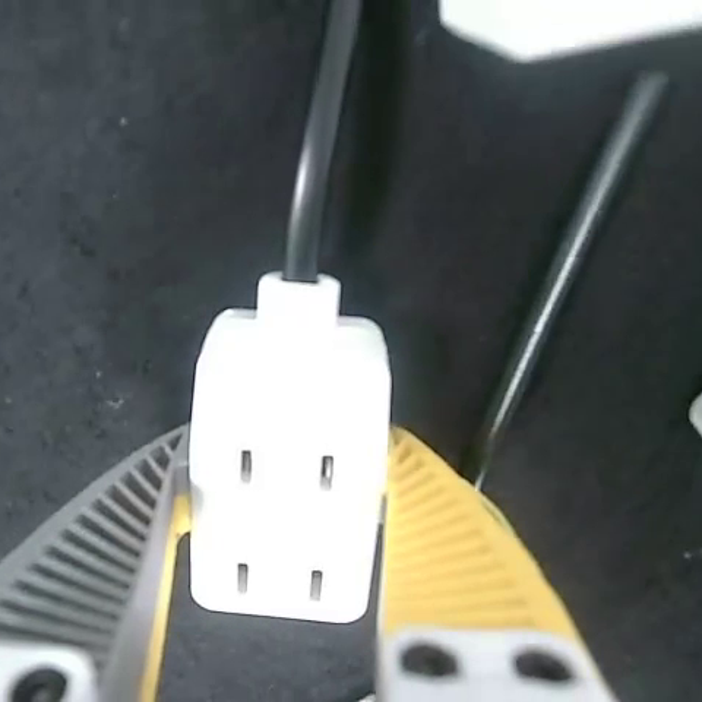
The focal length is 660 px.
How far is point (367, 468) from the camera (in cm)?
9.8
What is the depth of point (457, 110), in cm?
9.8
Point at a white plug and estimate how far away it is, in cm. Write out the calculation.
Pixel: (291, 395)
Edges: (191, 435), (386, 455)
Apparent size = sqrt((386 - 191)^2 + (455 - 435)^2) = 196 px
True size: about 2.9 cm
Depth = focal length * true size / apparent size = 660 * 2.9 / 196 = 9.8 cm
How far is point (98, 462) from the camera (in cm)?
12.3
